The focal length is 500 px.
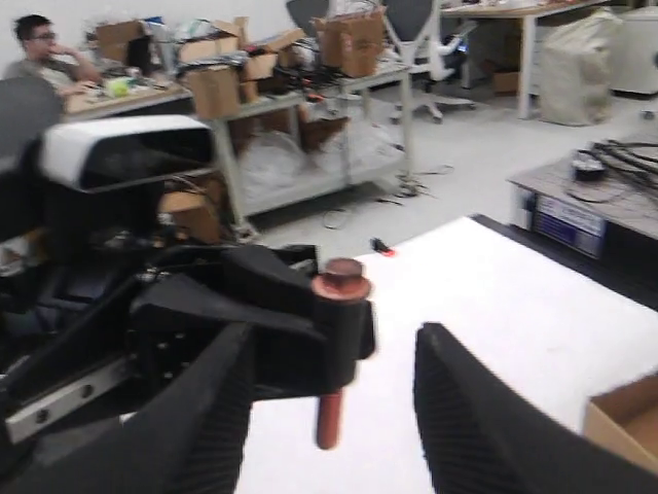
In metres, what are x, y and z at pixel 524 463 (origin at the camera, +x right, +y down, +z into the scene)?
(0.025, 0.032, 0.067)

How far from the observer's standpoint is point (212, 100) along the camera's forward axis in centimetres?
172.2

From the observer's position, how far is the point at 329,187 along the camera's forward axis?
8.245 feet

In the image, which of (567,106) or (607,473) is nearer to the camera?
(607,473)

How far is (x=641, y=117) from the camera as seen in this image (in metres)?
2.826

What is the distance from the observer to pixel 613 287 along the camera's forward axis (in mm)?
640

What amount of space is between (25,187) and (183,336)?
0.251ft

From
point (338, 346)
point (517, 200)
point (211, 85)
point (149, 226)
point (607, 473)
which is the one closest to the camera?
point (607, 473)

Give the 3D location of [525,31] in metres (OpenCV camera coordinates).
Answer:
(1.065, -1.067, 2.805)

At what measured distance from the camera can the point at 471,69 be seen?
11.626ft

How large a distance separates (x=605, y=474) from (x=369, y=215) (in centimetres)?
223.2

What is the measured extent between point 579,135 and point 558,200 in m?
2.254

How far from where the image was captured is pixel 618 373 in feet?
1.713

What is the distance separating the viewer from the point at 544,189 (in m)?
0.782

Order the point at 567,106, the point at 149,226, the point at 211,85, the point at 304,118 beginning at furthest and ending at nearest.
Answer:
the point at 567,106 → the point at 304,118 → the point at 211,85 → the point at 149,226

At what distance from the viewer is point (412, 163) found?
2590 mm

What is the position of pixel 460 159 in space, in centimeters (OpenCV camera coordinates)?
(67.3, -34.8, 267.6)

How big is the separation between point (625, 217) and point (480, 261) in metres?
0.195

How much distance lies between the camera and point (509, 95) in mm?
3506

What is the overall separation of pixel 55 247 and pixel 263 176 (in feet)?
7.436

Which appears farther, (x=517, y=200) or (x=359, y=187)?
(x=359, y=187)

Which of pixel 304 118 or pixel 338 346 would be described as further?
pixel 304 118

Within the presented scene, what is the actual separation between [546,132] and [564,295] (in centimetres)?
243.9
